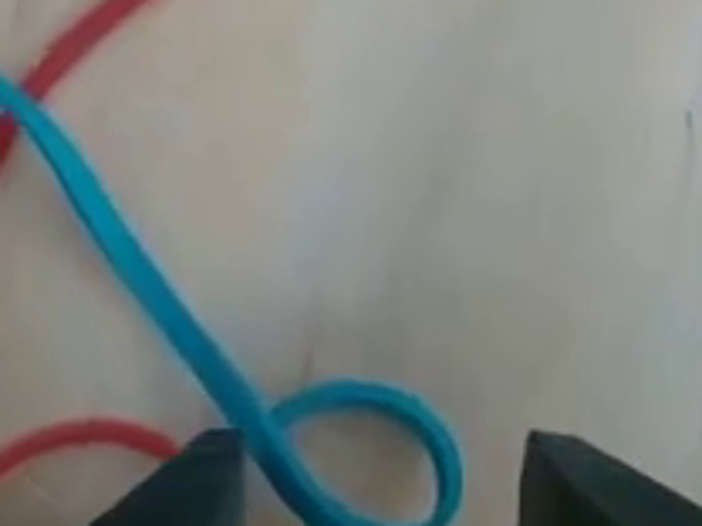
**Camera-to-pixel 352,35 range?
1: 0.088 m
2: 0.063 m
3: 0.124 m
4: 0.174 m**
3

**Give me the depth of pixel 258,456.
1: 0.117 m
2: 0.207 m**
1

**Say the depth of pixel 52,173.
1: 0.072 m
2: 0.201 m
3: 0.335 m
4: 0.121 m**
4

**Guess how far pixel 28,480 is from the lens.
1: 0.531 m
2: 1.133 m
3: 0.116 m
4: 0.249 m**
3

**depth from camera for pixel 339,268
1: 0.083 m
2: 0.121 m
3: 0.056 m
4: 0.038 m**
2

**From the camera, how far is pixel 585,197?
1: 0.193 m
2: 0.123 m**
2

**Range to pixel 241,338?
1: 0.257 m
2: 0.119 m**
2

